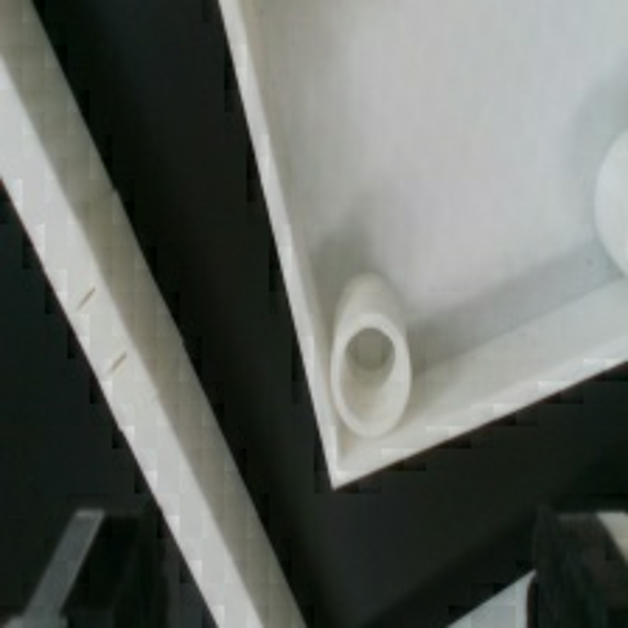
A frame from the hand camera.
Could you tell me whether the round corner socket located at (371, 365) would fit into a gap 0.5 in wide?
No.
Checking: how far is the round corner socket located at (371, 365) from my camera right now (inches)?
About 7.9 in.
